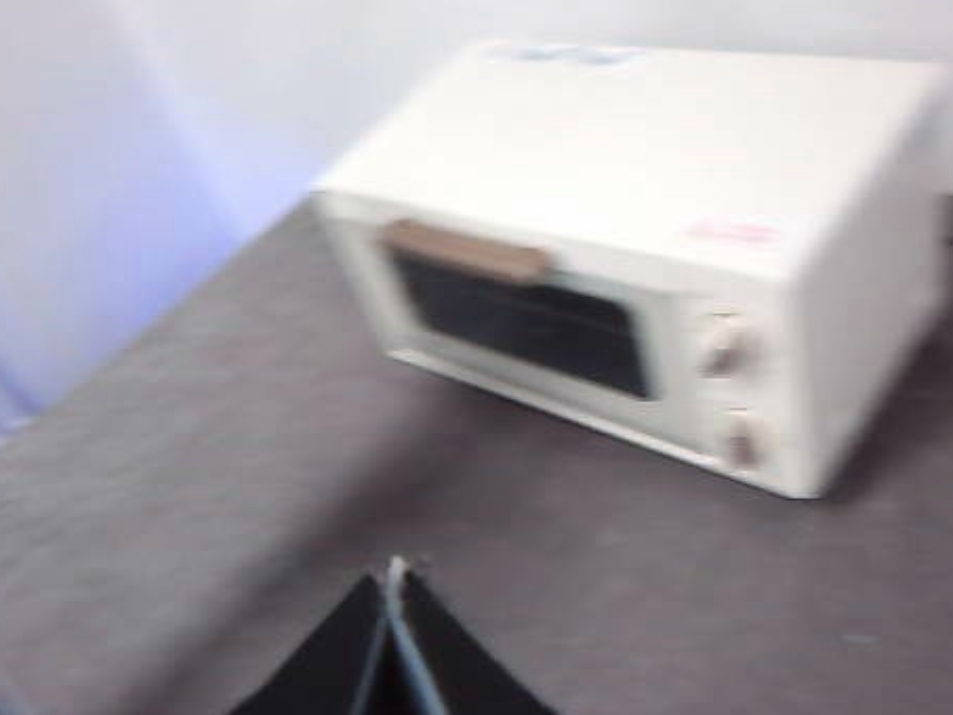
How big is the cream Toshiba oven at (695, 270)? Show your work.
Actual span ≈ 42.9 cm
Opposite edges: (338, 252), (948, 283)
Apparent span = √((948 - 338)² + (283 - 252)²) = 611 px
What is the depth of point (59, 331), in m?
1.620
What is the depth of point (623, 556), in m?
0.628
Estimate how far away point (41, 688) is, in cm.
71.2
